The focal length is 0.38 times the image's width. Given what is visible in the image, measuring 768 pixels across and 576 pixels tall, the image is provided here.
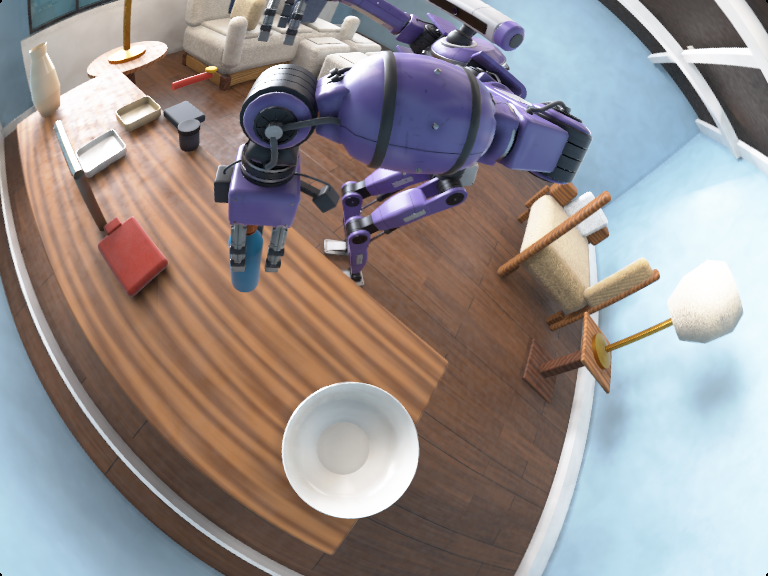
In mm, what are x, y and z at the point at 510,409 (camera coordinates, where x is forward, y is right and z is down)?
(1717, 863, 829)

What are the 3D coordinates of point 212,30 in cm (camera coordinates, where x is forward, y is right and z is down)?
(148.9, -152.1, -228.3)

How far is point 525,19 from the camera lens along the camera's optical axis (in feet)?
8.665

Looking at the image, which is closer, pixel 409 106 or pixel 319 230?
pixel 409 106

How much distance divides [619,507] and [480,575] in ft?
3.477

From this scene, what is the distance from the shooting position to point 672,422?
1.158 metres

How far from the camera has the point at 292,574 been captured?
767 mm

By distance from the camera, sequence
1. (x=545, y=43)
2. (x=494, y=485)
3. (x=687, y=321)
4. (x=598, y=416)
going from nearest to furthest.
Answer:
(x=687, y=321), (x=494, y=485), (x=598, y=416), (x=545, y=43)

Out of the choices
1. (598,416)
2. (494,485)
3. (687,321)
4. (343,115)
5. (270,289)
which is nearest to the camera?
(343,115)

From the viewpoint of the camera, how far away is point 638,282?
1.526m

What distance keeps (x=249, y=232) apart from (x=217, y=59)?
253.9cm

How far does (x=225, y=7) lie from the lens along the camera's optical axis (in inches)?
58.44

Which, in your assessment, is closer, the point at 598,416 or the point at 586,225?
the point at 598,416

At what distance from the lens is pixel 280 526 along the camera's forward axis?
38.9cm

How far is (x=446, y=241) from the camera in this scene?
2.126 m

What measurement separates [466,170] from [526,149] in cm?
85.9

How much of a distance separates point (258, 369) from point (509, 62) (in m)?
5.201

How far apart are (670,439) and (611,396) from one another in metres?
0.800

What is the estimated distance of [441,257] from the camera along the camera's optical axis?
202.4 cm

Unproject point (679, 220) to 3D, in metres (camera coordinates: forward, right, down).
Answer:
(2.084, 3.558, -0.813)

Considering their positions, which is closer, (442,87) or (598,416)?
(442,87)

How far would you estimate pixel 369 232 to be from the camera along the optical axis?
117.6 centimetres

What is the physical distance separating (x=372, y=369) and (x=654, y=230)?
405.7 centimetres
